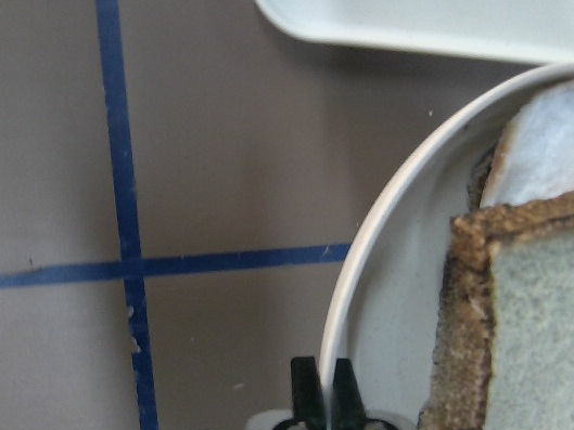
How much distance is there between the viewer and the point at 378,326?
183mm

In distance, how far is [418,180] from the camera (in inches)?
6.99

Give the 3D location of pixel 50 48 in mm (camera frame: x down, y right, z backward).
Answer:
(-74, -104, -219)

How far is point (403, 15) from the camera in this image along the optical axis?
0.238 metres

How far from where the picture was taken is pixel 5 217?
23.6 cm

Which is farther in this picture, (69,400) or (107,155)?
(69,400)

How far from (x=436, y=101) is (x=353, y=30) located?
0.058m

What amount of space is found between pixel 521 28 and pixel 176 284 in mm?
216

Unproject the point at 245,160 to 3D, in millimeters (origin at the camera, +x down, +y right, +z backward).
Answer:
(-27, -20, -248)

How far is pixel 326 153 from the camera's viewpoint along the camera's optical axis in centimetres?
25.4

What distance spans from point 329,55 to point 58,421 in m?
0.239

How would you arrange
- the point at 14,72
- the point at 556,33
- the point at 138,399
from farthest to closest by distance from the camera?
the point at 138,399
the point at 556,33
the point at 14,72

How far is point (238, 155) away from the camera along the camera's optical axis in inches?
9.71

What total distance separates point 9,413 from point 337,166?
0.710ft

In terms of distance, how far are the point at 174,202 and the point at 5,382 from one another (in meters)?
0.131

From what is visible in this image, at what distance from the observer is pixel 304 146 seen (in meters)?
0.251

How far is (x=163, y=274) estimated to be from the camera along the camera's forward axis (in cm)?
25.7

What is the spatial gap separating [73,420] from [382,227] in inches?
8.16

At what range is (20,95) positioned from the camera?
0.223 metres

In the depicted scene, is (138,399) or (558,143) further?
(138,399)

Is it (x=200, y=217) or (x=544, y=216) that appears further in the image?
(x=200, y=217)

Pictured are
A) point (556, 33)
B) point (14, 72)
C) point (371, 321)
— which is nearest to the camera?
point (371, 321)

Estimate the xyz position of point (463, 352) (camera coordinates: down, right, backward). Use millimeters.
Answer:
(46, 59, -170)
